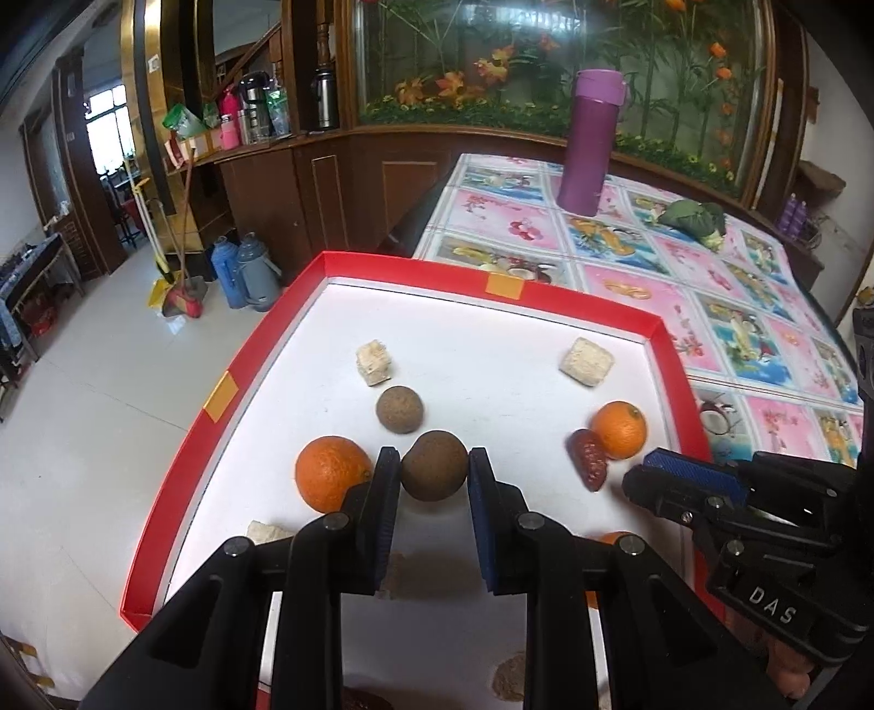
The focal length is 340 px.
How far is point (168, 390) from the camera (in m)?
1.15
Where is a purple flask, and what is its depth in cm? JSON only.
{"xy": [592, 140], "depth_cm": 33.0}
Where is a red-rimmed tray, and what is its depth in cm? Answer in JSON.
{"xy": [578, 303], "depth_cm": 22.3}
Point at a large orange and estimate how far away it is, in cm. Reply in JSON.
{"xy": [333, 473], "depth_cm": 11.7}
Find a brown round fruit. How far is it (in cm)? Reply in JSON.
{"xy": [435, 473], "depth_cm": 11.2}
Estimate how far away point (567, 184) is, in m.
0.40
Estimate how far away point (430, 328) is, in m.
0.22
